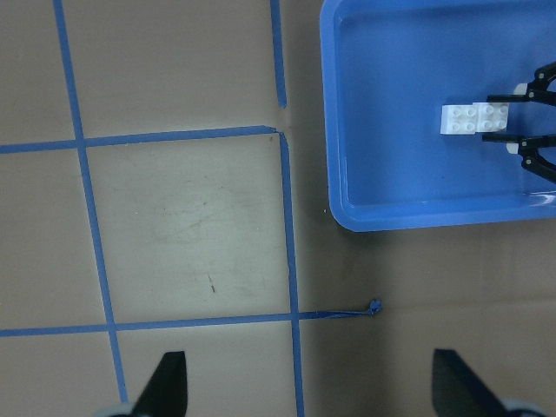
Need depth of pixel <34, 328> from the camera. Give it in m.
About 0.530 metres.
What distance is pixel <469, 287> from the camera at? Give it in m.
About 0.512 metres.
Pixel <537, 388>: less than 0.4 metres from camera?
No.
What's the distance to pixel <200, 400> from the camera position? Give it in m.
About 0.551 metres.
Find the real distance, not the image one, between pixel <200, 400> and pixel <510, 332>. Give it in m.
About 0.423 metres.
